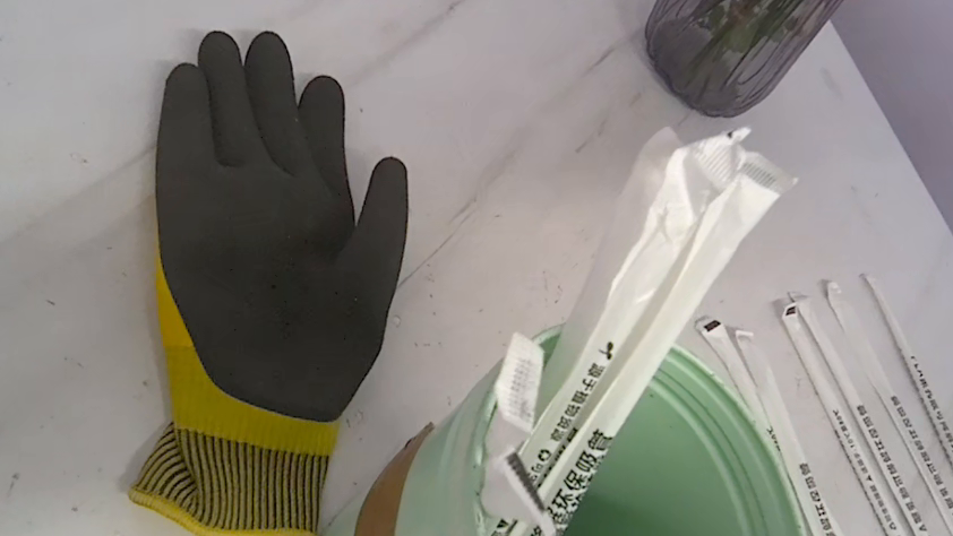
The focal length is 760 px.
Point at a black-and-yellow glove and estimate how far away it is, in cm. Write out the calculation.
Pixel: (275, 269)
Opposite edges: (157, 283), (390, 300)
Size in pixels = √((390 - 157)² + (300 - 283)²) = 234 px
Physical size ≈ 9.9 cm
Distance from the camera = focal length · physical size / size in pixels = 760 · 9.9 / 234 = 32.2 cm
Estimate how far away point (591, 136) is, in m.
0.498
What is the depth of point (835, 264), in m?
0.557
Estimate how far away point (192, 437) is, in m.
0.304
